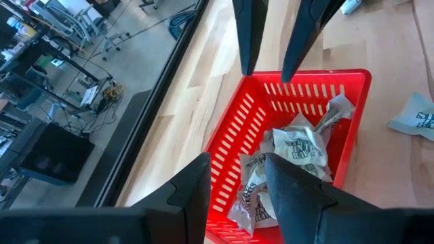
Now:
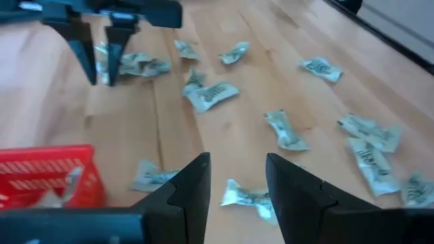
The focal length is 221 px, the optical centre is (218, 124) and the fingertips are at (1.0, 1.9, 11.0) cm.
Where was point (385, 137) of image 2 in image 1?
out of view
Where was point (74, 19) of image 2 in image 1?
out of view
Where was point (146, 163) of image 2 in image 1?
[420, 101]
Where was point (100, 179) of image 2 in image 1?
[360, 112]
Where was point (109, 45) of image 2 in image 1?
out of view
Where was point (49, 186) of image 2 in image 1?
[305, 111]
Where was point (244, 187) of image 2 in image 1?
out of view
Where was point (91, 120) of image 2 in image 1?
[329, 53]
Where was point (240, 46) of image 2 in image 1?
out of view
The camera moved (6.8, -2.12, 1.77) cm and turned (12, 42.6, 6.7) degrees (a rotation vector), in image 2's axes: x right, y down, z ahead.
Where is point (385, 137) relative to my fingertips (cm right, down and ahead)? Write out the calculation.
Match in image 1: out of view, so can't triangulate
Depth ≈ 22.2 cm
Right of the camera ≈ 17.0 cm
Down from the camera ≈ 1.4 cm
Offset = (right, down, depth) - fingertips = (17.0, 1.4, 22.2) - (1.0, 1.9, 11.0) = (16.0, -0.5, 11.2) cm
Between the fingers? no
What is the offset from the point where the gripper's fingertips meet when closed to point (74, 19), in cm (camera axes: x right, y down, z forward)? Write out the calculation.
Match in image 1: out of view, so can't triangulate
Depth ≈ 23.2 cm
Right of the camera ≈ -15.4 cm
Down from the camera ≈ -11.2 cm
Offset = (right, down, depth) - fingertips = (-15.4, -11.2, 23.2) - (1.0, 1.9, 11.0) = (-16.4, -13.1, 12.2) cm
Between the fingers? no
